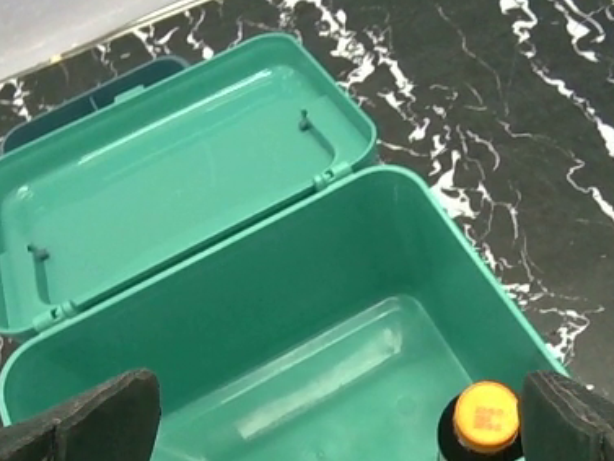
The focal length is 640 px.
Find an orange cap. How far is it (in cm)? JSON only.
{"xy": [489, 406], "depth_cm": 28.0}
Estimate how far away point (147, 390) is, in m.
0.140
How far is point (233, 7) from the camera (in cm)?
55.6
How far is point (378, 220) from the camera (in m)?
0.341
